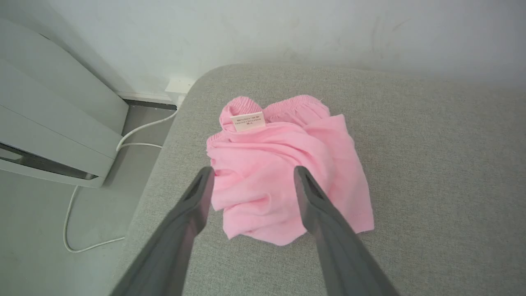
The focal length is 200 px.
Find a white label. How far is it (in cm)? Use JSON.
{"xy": [247, 121], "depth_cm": 17.8}
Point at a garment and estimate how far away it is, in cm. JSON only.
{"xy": [304, 139], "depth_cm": 16.5}
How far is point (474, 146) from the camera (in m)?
0.221
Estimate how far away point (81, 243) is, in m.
0.665
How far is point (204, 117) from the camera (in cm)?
31.0
